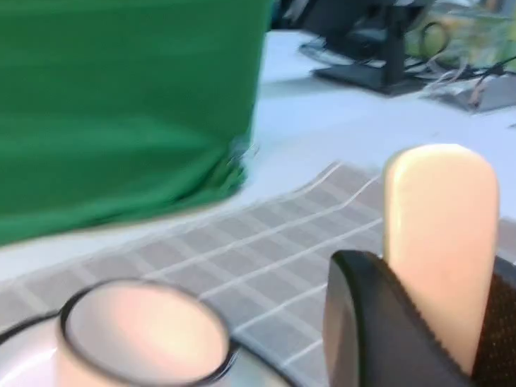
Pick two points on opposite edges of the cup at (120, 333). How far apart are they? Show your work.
Physical size ≈ 7.3 cm
Edges: (57, 333), (228, 333)
Apparent size = 228 - 57 = 171 px
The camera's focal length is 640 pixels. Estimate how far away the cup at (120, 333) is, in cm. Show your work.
Distance = focal length · physical size / apparent size = 640 · 7.3 / 171 = 27.3 cm
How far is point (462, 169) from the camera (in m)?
0.104
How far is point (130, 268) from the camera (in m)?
0.482
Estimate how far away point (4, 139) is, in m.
0.458
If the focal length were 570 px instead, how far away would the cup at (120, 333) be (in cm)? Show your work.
Distance = focal length · physical size / apparent size = 570 · 7.3 / 171 = 24.3 cm
